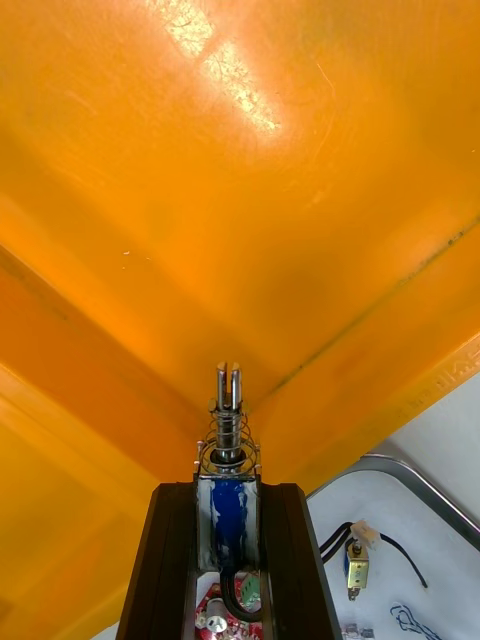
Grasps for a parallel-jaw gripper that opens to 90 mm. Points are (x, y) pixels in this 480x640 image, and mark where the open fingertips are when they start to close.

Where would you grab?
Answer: [[328, 571], [378, 569]]

